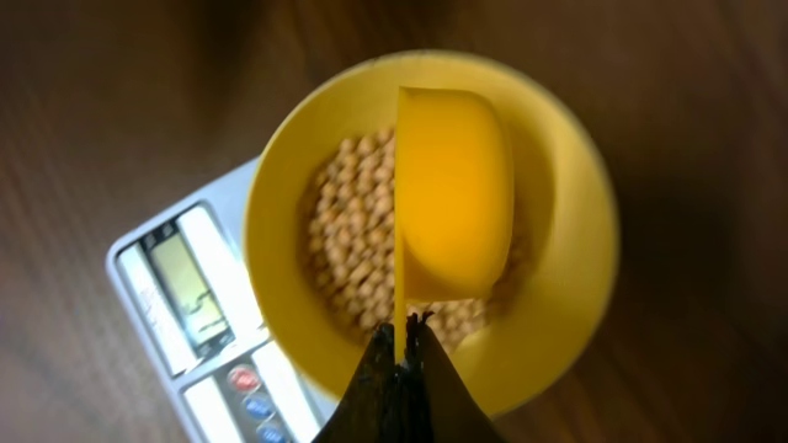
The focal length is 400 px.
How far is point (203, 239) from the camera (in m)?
0.19
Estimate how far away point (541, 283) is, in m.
0.14
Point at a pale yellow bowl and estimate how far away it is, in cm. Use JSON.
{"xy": [515, 356], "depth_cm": 13.7}
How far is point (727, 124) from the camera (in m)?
0.22
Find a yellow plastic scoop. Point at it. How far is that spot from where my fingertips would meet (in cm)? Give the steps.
Where the fingertips would meet: at (389, 366), depth ≈ 9.5 cm
Yellow plastic scoop: at (456, 174), depth ≈ 9.0 cm
Forward = object depth − fingertip depth = 9.0 − 9.5 = -0.5 cm
Right of the fingertips ≈ 1.5 cm
Down from the fingertips ≈ -4.5 cm
Straight-line distance = √(forward² + right² + down²) = √((-0.5)² + 1.5² + (-4.5)²) = 4.8 cm
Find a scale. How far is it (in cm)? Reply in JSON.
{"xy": [241, 398], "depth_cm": 18.4}
